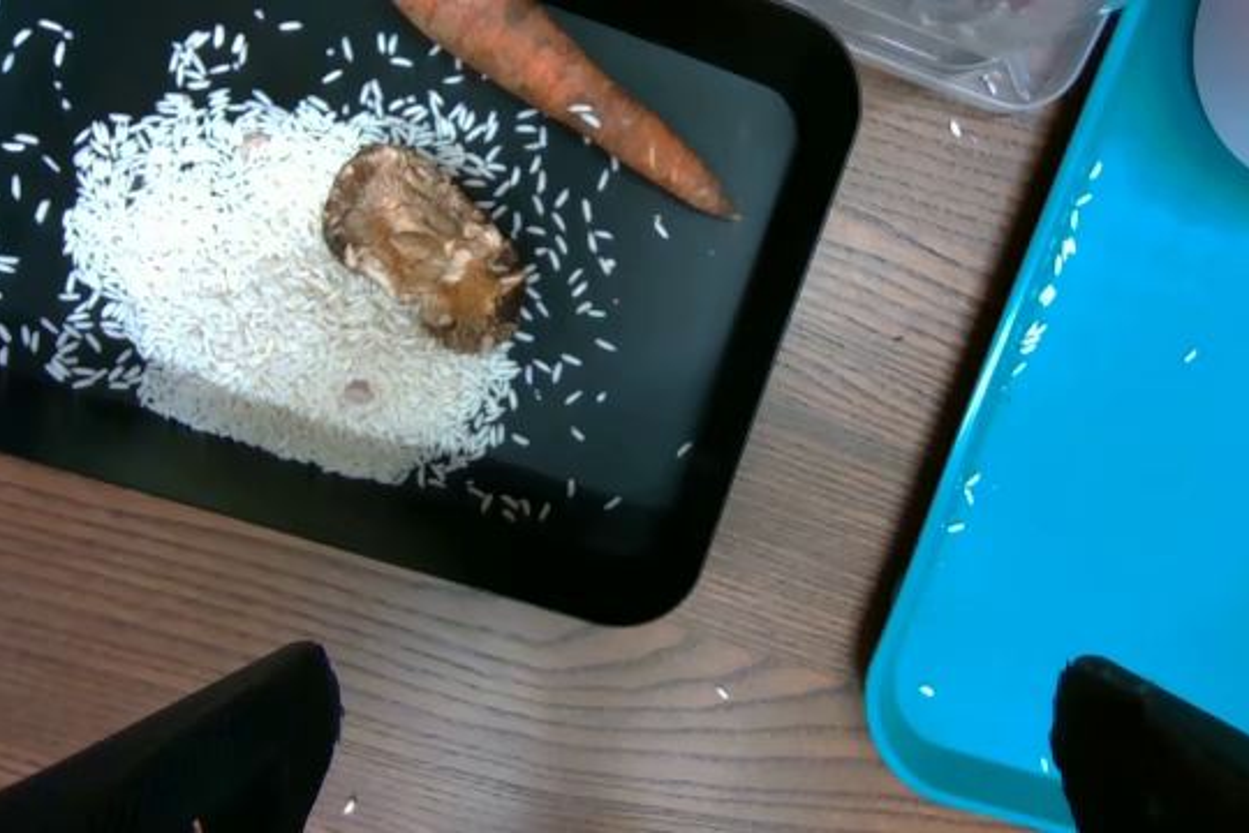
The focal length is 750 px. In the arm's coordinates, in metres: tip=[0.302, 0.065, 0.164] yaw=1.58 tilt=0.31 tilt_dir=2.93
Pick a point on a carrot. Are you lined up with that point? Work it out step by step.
Carrot: pixel (503, 35)
Where the gripper would land: (659, 442)
Offset right in the image: about -0.047 m
Offset up in the image: about 0.124 m
Image right, in the arm's axes = (cos(yaw), sin(yaw)) = (cos(1.58), sin(1.58)) = (-0.009, 1.000)
Image up, in the arm's axes = (-sin(yaw), cos(yaw)) = (-1.000, -0.009)
Move = offset right * image right + offset up * image up = -0.047 * (-0.009, 1.000) + 0.124 * (-1.000, -0.009) = (-0.124, -0.048) m
Goal = tip + move = (0.302, 0.065) + (-0.124, -0.048) = (0.178, 0.017) m
Length of the move = sqrt((-0.124)^2 + (-0.048)^2) = 0.133 m
Lined up (within 0.02 m)? 0.133 >= 0.02, so no
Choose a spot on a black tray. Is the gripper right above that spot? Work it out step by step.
Black tray: pixel (734, 65)
Where the gripper would land: (659, 442)
Offset right in the image: about 0.022 m
Offset up in the image: about 0.124 m
Image right, in the arm's axes = (cos(yaw), sin(yaw)) = (cos(1.58), sin(1.58)) = (-0.009, 1.000)
Image up, in the arm's axes = (-sin(yaw), cos(yaw)) = (-1.000, -0.009)
Move = offset right * image right + offset up * image up = 0.022 * (-0.009, 1.000) + 0.124 * (-1.000, -0.009) = (-0.124, 0.021) m
Goal = tip + move = (0.302, 0.065) + (-0.124, 0.021) = (0.178, 0.086) m
Length of the move = sqrt((-0.124)^2 + 0.021^2) = 0.126 m
Lined up (within 0.02 m)? 0.126 >= 0.02, so no
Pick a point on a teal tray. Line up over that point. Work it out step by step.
Teal tray: pixel (1183, 521)
Where the gripper would land: (659, 442)
Offset right in the image: about 0.197 m
Offset up in the image: about -0.030 m
Image right, in the arm's axes = (cos(yaw), sin(yaw)) = (cos(1.58), sin(1.58)) = (-0.009, 1.000)
Image up, in the arm's axes = (-sin(yaw), cos(yaw)) = (-1.000, -0.009)
Move = offset right * image right + offset up * image up = 0.197 * (-0.009, 1.000) + (-0.030) * (-1.000, -0.009) = (0.028, 0.197) m
Goal = tip + move = (0.302, 0.065) + (0.028, 0.197) = (0.330, 0.262) m
Length of the move = sqrt(0.028^2 + 0.197^2) = 0.199 m
Lined up to begin with (within 0.02 m)? 0.199 >= 0.02, so no
